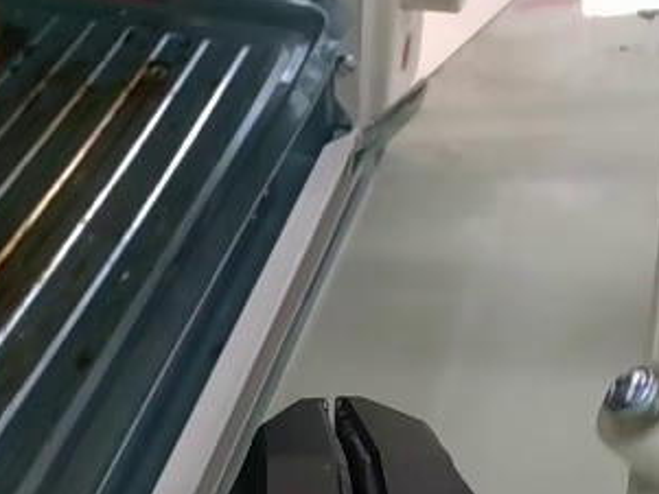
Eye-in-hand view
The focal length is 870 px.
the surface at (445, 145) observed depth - 34.1 centimetres
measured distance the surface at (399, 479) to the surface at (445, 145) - 27.5 centimetres
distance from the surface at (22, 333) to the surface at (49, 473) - 3.8 centimetres
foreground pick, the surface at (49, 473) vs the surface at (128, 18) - the surface at (49, 473)
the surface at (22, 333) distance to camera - 20.1 centimetres
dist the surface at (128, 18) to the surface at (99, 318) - 11.7 centimetres
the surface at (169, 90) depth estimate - 25.8 centimetres
